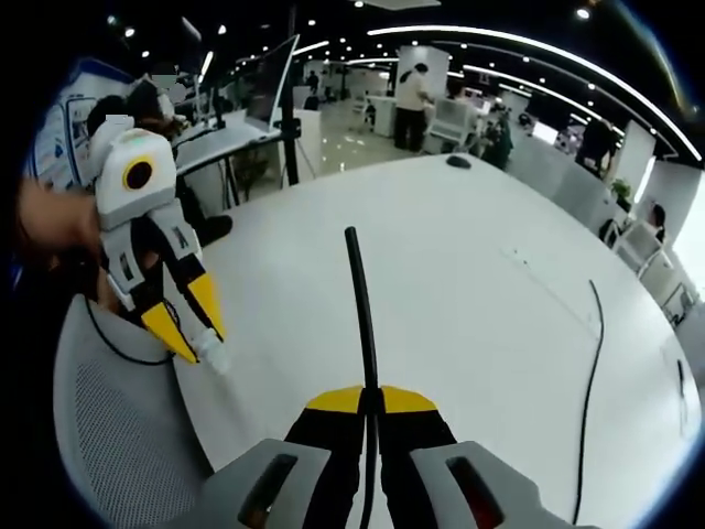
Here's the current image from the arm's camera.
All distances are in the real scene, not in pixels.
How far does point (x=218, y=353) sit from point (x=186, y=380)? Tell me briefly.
The distance is about 0.173 m.

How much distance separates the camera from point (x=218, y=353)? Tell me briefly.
0.123 m from the camera.

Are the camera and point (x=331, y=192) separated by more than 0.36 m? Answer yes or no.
yes

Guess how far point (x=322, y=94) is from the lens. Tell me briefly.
About 4.115 m.

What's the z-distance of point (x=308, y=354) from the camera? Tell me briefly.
Maybe 0.257 m.

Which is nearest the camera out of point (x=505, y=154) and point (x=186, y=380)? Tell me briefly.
Point (x=186, y=380) is the nearer one.

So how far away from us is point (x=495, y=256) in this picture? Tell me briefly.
Approximately 0.405 m.

